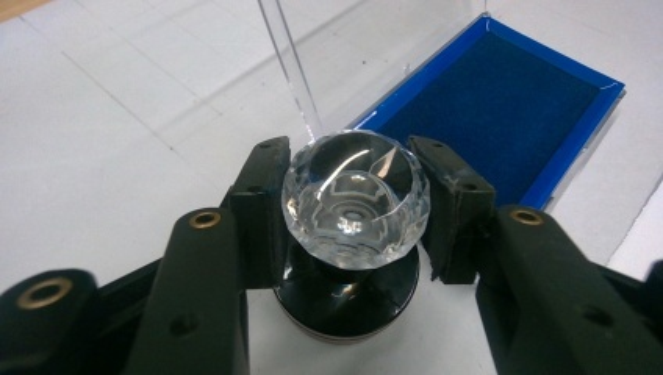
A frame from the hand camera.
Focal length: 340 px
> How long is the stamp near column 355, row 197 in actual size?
2.5 inches
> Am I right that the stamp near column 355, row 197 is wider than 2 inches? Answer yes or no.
no
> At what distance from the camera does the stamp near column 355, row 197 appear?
3.5 inches
